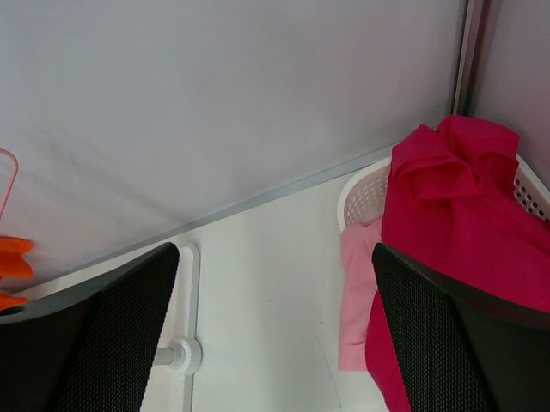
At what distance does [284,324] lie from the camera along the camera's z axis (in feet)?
1.682

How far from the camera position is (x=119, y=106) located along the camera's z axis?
401mm

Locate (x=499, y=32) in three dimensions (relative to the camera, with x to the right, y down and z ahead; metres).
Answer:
(0.247, -0.198, 0.372)

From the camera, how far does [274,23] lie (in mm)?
352

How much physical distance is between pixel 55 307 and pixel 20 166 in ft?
1.581

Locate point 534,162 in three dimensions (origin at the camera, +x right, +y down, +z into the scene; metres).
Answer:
(0.309, -0.056, 0.402)

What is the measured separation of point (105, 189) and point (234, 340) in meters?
0.314

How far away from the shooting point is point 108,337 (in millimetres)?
92

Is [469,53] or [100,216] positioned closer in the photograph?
[469,53]

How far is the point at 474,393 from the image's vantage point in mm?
74

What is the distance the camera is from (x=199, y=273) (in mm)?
605

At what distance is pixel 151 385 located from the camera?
0.548m

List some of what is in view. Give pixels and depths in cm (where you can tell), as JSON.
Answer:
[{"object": "white mesh basket", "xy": [361, 190]}, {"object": "crimson garment", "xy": [464, 197], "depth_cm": 37.2}, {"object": "pink garment", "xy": [354, 292], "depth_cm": 38.3}]

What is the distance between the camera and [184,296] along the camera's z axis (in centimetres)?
57.6

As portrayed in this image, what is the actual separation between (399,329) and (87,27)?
37.0 centimetres

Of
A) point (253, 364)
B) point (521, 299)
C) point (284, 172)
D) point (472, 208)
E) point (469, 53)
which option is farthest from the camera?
point (284, 172)

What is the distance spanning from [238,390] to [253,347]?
0.213 feet

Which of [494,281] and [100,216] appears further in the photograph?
[100,216]
